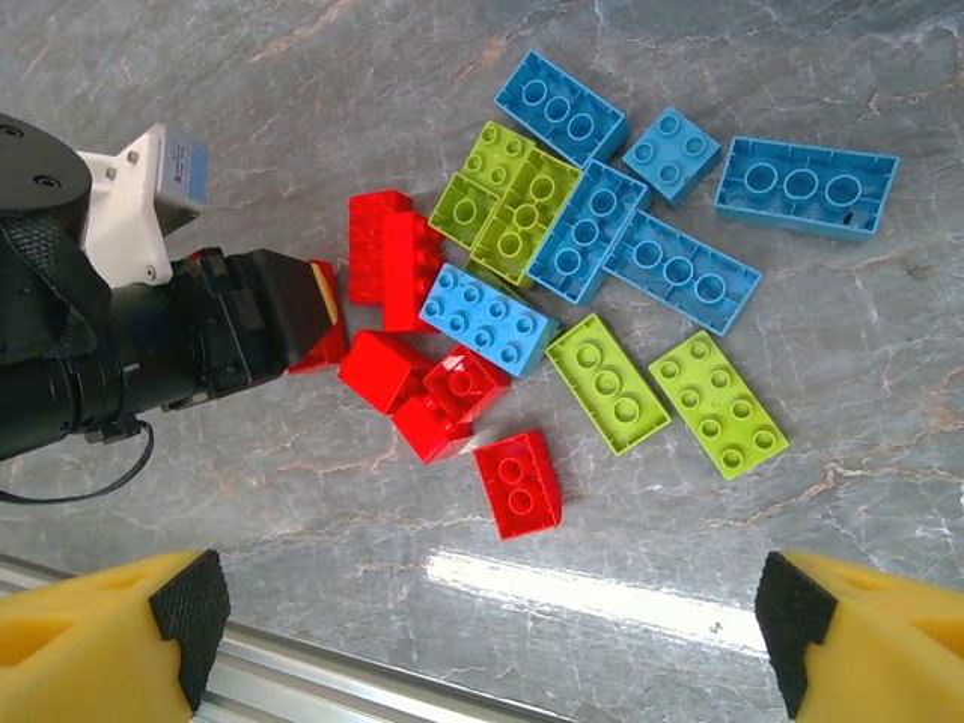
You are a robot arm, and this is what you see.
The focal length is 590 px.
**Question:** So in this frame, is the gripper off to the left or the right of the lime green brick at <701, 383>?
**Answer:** Left

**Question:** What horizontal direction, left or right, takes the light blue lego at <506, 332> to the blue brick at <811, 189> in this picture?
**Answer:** Right

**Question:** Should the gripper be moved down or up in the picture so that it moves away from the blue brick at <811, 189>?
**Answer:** Down

